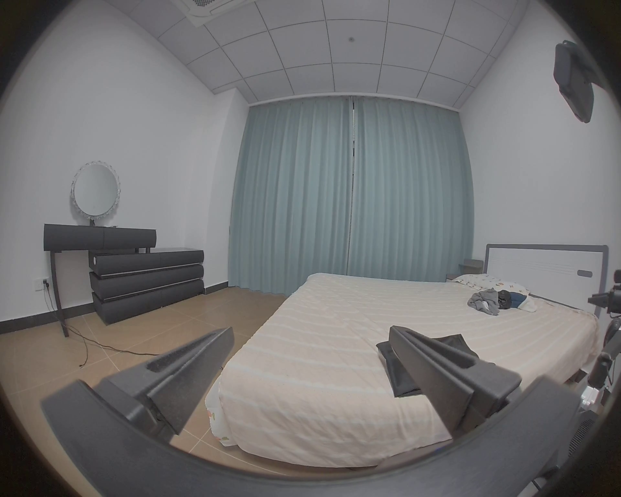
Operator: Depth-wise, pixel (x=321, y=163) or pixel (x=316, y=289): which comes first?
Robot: pixel (x=316, y=289)
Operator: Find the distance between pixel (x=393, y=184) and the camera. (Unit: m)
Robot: 1.83 m
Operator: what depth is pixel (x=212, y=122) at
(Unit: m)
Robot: 1.80 m
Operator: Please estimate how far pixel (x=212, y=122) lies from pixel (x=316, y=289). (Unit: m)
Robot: 2.59 m
